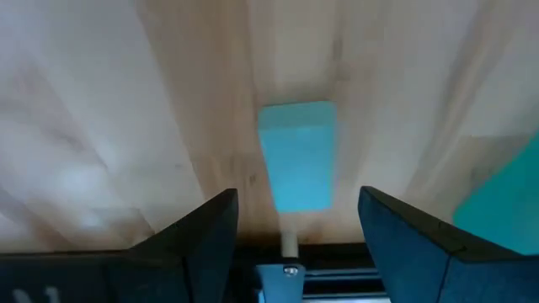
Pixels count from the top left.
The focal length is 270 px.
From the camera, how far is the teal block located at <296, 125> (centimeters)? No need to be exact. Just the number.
11
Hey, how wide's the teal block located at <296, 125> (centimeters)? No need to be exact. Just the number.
3
